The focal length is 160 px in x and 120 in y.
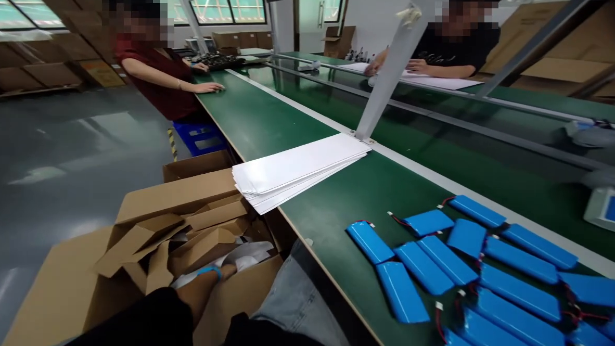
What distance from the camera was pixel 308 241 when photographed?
0.267 m

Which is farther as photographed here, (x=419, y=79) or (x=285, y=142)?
(x=419, y=79)

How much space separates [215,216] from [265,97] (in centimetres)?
72.2

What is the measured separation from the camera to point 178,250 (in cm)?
54.3

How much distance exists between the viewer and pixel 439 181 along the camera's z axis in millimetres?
352

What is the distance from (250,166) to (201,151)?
1283mm

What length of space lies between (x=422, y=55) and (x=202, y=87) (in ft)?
4.417

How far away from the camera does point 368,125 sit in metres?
0.410

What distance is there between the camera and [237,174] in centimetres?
35.1

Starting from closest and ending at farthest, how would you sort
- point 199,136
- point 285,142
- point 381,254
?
point 381,254 → point 285,142 → point 199,136

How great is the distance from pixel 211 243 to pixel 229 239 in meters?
0.055

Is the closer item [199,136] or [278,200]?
[278,200]

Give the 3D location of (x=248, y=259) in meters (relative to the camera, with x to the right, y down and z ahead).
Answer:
(-0.206, 0.398, 0.571)

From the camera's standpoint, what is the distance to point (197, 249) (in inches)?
20.69

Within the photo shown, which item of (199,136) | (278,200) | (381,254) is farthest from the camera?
(199,136)

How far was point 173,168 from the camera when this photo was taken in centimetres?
85.7

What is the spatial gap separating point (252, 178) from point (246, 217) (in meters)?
0.426

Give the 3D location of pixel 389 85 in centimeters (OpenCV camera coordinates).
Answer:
(16.1, -22.9, 31.7)

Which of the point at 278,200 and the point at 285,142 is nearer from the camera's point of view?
the point at 278,200

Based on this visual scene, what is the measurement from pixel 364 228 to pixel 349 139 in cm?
29.1

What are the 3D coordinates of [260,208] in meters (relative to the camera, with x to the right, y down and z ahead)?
(-0.088, 0.088, 0.303)

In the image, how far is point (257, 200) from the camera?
0.313 metres

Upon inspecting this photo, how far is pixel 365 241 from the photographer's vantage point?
0.256m
